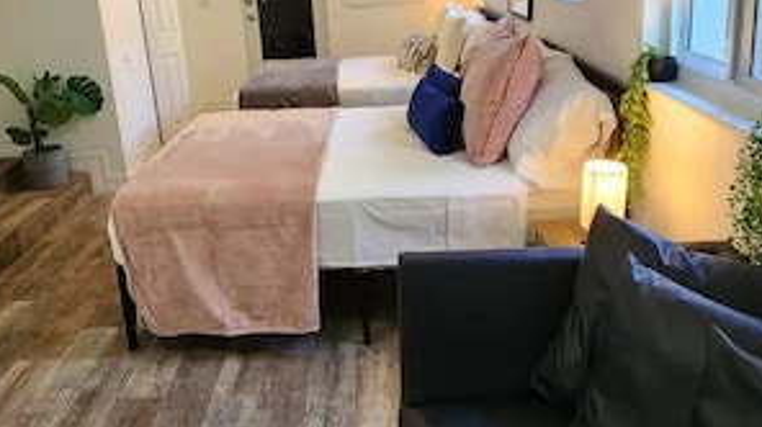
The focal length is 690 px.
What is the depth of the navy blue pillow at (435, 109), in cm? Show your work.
Endpoints: (435, 64), (434, 154)
Real size ≈ 37.7 cm
Size in the image = √((435 - 434)² + (154 - 64)²) = 90 px
Distance from the camera = focal length × real size / size in the image = 690 × 37.7 / 90 = 289.0 cm
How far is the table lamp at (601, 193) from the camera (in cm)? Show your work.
Endpoints: (589, 159), (589, 230)
Real size ≈ 22.5 cm
Size in the image = 230 - 159 = 71 px
Distance from the camera = focal length × real size / size in the image = 690 × 22.5 / 71 = 218.7 cm
